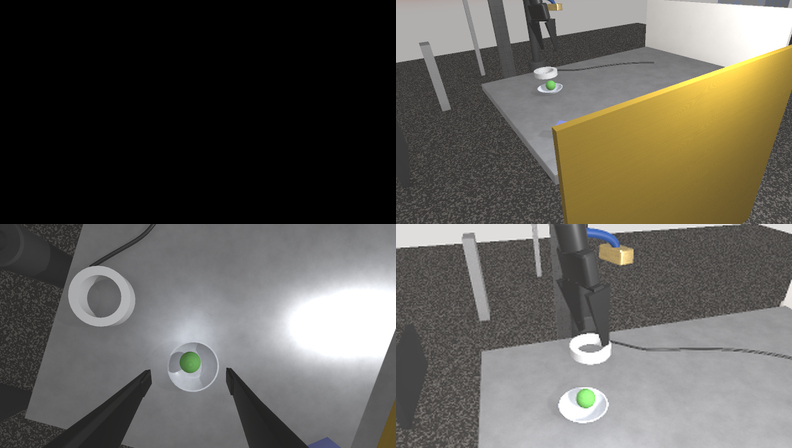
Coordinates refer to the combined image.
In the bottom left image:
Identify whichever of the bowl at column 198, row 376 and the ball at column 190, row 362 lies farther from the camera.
bowl
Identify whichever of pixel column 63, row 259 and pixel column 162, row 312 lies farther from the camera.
pixel column 63, row 259
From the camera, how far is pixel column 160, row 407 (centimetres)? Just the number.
30.2
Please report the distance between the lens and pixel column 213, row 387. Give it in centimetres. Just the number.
30.6
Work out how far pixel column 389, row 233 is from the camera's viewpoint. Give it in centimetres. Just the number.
30.9
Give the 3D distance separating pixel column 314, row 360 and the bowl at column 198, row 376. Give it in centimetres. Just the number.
25.3
